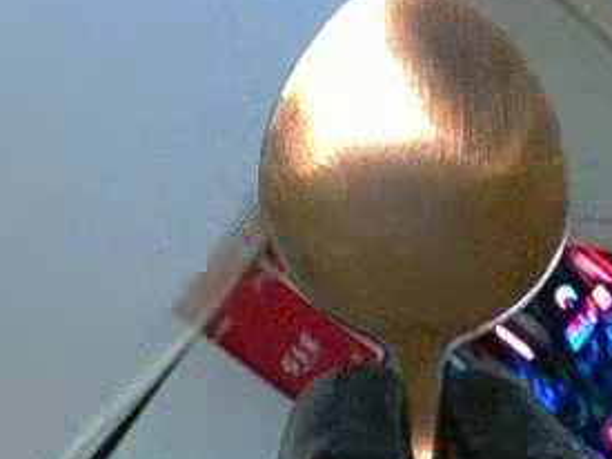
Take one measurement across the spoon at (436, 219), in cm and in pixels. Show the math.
Real size ≈ 3.8 cm
Endpoints: (309, 296), (559, 146)
Size in the image = √((559 − 309)² + (296 − 146)²) = 292 px
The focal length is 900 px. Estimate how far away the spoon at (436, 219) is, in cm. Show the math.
Depth = focal length × real size ÷ size in the image = 900 × 3.8 ÷ 292 = 11.7 cm
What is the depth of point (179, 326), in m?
0.264
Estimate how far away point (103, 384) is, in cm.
26.3
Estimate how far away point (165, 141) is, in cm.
25.0
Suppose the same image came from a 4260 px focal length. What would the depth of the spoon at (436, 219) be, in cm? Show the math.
Depth = focal length × real size ÷ size in the image = 4260 × 3.8 ÷ 292 = 55.4 cm
